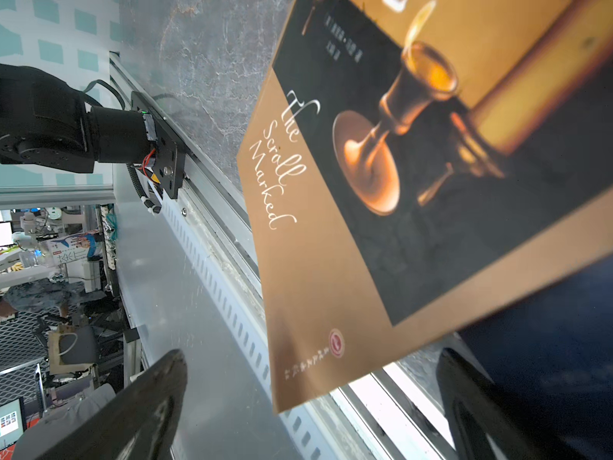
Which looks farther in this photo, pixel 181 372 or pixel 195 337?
pixel 195 337

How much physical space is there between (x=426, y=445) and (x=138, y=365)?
73.1 cm

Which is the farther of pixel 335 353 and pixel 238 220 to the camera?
pixel 238 220

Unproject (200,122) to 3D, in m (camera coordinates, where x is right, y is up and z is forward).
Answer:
(-0.105, 0.100, 0.257)

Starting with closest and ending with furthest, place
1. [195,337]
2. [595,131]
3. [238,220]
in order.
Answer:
[595,131] → [238,220] → [195,337]

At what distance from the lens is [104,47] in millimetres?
504

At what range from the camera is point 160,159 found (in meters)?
0.332

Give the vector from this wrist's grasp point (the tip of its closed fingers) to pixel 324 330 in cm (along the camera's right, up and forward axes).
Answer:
(0.4, 1.3, 0.3)

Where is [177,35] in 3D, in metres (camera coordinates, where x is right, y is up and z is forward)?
(-0.136, 0.192, 0.271)

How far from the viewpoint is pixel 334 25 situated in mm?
91

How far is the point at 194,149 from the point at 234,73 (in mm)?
102

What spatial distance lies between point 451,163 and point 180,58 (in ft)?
1.017

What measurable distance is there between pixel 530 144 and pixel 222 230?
241mm

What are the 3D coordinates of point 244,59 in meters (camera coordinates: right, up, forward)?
(-0.046, 0.119, 0.191)

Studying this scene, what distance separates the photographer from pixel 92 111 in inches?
11.77

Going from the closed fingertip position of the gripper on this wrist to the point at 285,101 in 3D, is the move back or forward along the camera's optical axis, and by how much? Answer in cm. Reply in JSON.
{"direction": "forward", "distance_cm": 2.3}

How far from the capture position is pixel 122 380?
2093 millimetres

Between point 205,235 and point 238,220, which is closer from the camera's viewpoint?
point 238,220

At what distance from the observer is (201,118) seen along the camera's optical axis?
0.834 ft

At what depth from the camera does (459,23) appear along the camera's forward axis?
5.9 centimetres

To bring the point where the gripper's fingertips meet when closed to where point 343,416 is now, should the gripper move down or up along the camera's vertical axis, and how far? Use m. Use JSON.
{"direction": "down", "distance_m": 0.059}

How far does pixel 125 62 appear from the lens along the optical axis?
1.407ft

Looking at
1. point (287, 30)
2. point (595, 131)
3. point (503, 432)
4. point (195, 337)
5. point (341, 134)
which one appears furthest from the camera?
point (195, 337)

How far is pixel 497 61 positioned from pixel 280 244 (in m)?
0.095

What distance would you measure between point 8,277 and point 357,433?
1.296 metres

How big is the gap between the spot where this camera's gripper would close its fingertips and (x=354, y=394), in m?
0.075

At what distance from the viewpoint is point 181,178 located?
309 millimetres
